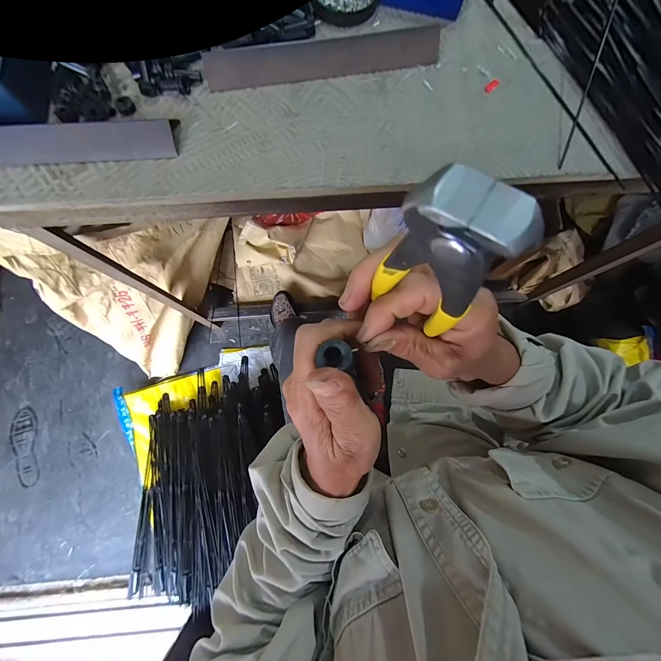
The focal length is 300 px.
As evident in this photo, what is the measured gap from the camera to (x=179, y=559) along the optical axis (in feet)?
2.99

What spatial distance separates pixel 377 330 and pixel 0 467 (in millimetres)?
1585

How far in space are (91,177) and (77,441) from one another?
1113mm

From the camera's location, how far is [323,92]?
36.7cm

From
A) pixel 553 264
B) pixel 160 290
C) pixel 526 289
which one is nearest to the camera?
pixel 160 290

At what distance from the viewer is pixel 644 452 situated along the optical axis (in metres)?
0.19

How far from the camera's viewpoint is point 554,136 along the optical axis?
0.37 metres

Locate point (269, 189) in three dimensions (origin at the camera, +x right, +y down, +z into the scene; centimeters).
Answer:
(-6.9, -15.8, 33.6)

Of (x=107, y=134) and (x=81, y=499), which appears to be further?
(x=81, y=499)

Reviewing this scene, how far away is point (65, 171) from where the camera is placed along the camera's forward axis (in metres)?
0.34

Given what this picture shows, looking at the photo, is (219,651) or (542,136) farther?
(542,136)

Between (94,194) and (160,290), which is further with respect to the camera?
(160,290)

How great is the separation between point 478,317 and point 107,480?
134.4 cm

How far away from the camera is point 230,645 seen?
22.5cm

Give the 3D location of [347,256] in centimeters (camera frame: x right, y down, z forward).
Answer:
(6.2, -26.7, 108.3)

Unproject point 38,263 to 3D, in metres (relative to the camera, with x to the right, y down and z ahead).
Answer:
(-0.521, -0.119, 0.536)

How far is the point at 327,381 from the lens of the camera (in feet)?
0.44

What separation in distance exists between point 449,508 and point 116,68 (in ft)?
1.94

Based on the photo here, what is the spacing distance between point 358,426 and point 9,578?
62.74 inches

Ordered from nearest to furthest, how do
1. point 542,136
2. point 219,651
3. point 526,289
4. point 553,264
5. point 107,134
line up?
point 219,651 < point 107,134 < point 542,136 < point 553,264 < point 526,289

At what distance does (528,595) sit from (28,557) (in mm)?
1569

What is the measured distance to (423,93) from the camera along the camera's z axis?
378mm

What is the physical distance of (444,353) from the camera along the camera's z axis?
173mm
